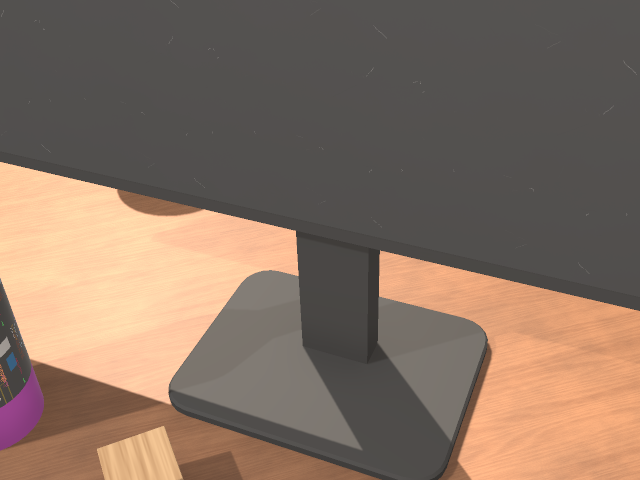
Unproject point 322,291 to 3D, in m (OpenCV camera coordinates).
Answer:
(0.002, 0.038, 0.601)

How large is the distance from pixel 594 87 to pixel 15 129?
1.383 ft

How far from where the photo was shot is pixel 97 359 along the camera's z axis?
2.152 ft

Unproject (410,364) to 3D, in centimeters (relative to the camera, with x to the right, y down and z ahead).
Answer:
(7.1, 9.7, 62.8)

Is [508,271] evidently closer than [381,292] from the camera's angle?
Yes

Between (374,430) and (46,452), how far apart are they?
239 millimetres

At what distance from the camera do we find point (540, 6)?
403mm

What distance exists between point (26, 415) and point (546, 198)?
0.399 m

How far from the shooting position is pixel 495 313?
0.685m

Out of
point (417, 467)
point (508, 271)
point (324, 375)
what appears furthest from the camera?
point (324, 375)

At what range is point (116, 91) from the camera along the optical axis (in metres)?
0.548

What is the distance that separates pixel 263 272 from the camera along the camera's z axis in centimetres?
72.0

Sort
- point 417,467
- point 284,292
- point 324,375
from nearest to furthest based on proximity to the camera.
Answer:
point 417,467 → point 324,375 → point 284,292

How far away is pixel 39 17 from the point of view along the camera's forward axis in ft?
1.758

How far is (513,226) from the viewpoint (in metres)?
0.488

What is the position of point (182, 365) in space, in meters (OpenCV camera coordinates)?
(-0.108, 0.099, 0.634)

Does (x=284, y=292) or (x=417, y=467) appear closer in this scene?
(x=417, y=467)

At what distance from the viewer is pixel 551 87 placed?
42.6cm

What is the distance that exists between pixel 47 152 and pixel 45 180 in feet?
0.874

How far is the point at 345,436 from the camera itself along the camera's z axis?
0.576 meters

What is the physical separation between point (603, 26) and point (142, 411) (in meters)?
0.421

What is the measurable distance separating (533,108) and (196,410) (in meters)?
0.330

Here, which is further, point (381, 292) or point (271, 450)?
point (381, 292)
